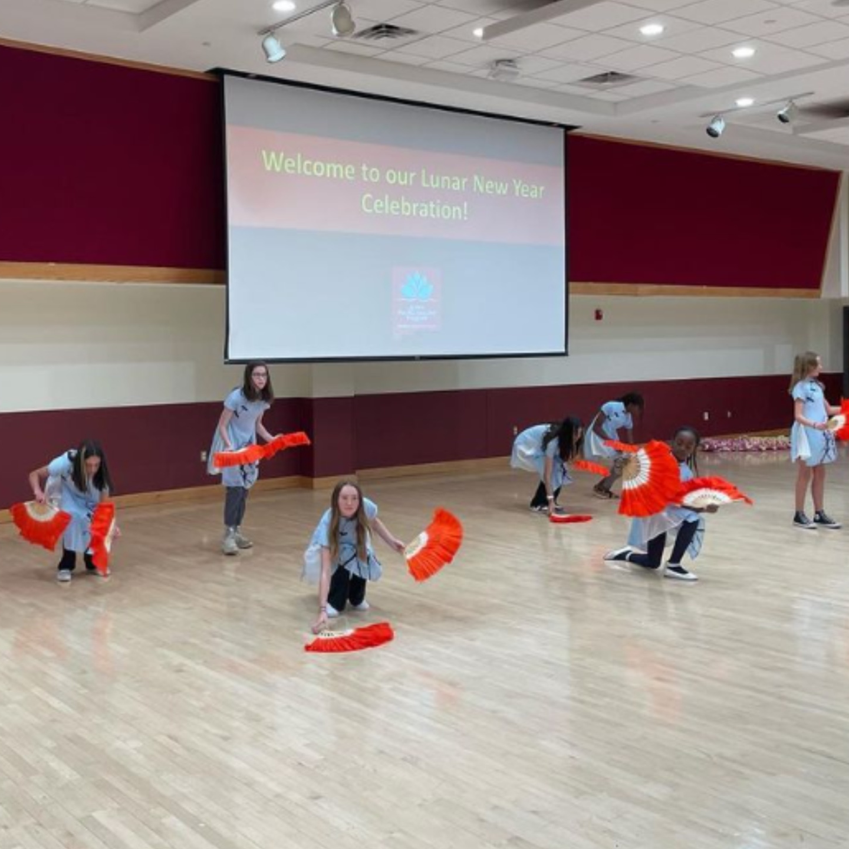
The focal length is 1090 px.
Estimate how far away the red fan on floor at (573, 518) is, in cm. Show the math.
Edge pixels: (548, 518), (592, 518)
True size: about 37.7 cm
Size in pixels = 592 - 548 = 44 px
Distance from the camera = focal length * true size / size in pixels = 1090 * 37.7 / 44 = 933.9 cm
